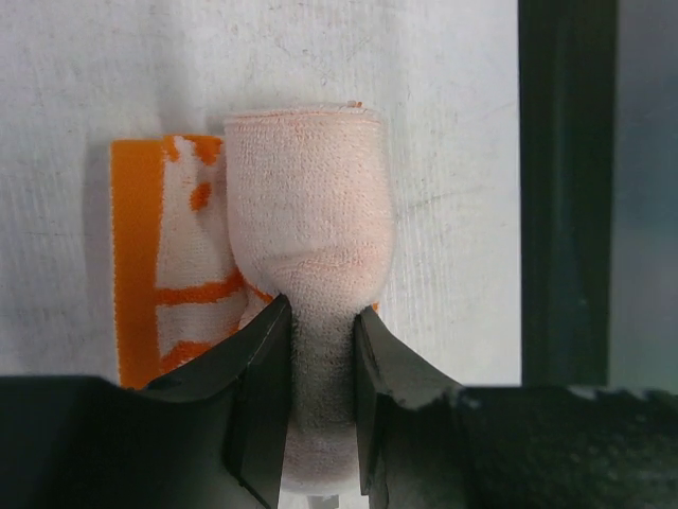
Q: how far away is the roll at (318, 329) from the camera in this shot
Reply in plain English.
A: The camera is separated from the roll at (318, 329) by 12.4 cm.
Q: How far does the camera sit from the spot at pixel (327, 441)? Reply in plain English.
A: The photo places the spot at pixel (327, 441) at a depth of 12.7 cm.
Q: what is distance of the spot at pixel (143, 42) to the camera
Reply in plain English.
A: The spot at pixel (143, 42) is at a depth of 13.4 cm.
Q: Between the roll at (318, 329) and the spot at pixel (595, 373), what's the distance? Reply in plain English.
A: The Euclidean distance from the roll at (318, 329) to the spot at pixel (595, 373) measures 33.6 cm.
